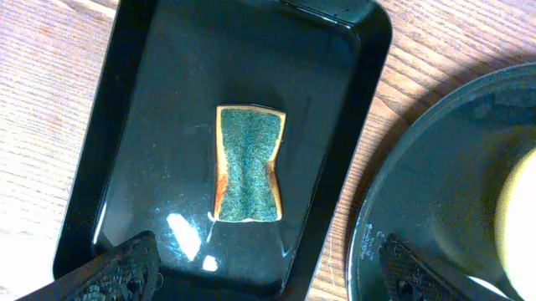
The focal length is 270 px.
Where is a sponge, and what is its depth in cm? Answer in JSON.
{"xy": [249, 163], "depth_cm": 22.0}
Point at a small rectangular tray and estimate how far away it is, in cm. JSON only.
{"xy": [100, 125], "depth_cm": 19.5}
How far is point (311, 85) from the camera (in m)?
0.236
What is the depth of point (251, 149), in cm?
21.9
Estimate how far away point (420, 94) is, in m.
0.249
